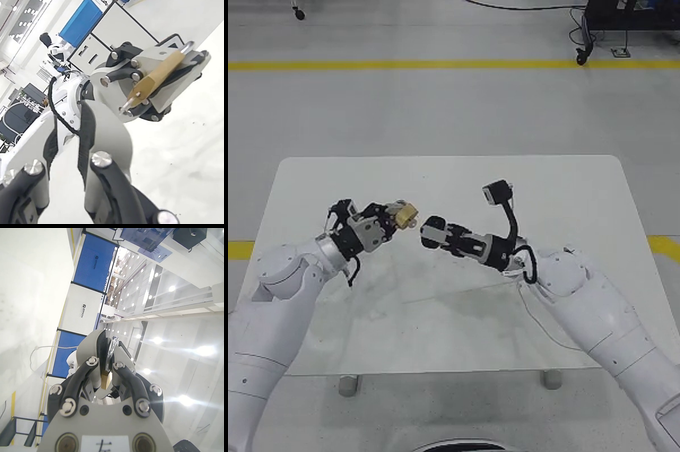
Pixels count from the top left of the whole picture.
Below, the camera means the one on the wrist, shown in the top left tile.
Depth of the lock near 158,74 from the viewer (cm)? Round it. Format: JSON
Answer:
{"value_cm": 16}
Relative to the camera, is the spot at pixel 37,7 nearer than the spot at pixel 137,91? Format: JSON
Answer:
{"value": false}
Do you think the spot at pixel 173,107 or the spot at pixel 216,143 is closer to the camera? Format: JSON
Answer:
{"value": "spot at pixel 216,143"}
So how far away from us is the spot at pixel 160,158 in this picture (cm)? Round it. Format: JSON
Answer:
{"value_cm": 42}
